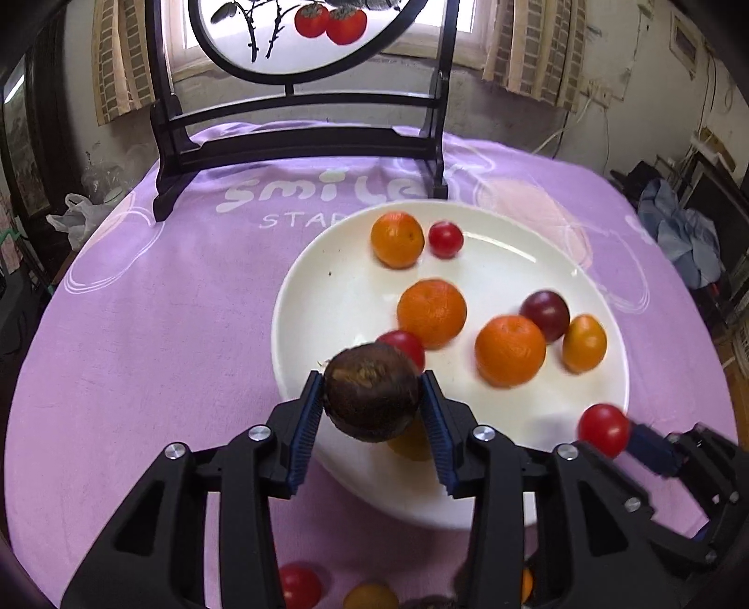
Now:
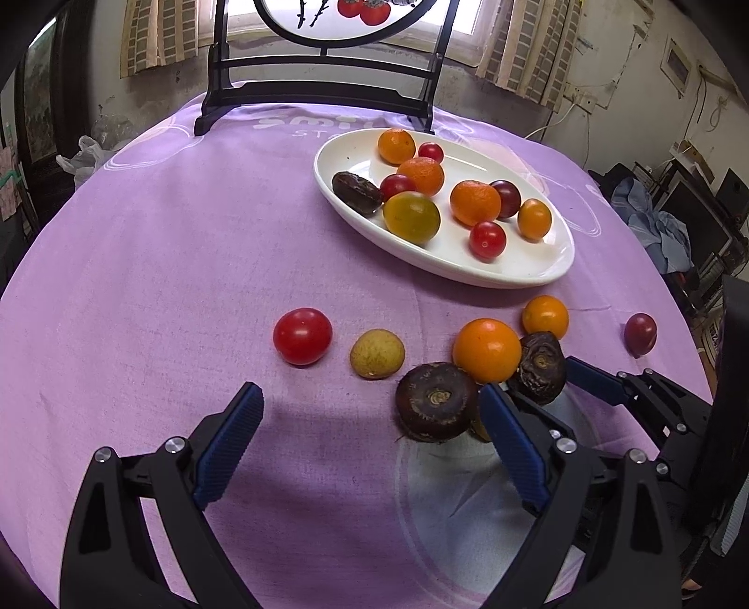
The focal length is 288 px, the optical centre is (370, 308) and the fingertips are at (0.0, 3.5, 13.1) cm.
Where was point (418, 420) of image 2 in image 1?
out of view
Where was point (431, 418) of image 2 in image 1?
out of view
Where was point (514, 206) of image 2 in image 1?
[560, 330]
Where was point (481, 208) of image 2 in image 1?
[518, 370]
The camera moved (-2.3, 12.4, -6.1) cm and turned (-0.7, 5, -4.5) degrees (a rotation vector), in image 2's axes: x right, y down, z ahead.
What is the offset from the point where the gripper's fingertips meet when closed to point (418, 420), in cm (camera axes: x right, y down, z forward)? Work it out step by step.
In image 1: out of view, so can't triangulate
Depth: about 12.5 cm
Right of the camera: about 2.2 cm
Down from the camera: about 5.2 cm
Offset = (right, down, depth) - fingertips = (2.2, 5.2, 12.5) - (0.0, 3.5, 13.1) = (2.2, 1.7, -0.6) cm
Is that point where the fingertips would close? maybe
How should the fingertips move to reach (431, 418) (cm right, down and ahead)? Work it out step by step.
In image 1: out of view, so can't triangulate
Depth: about 12.5 cm
Right of the camera: about 2.8 cm
Down from the camera: about 5.1 cm
Offset = (right, down, depth) - fingertips = (2.8, 5.1, 12.5) - (0.0, 3.5, 13.1) = (2.8, 1.6, -0.6) cm
Is that point where the fingertips would close? maybe
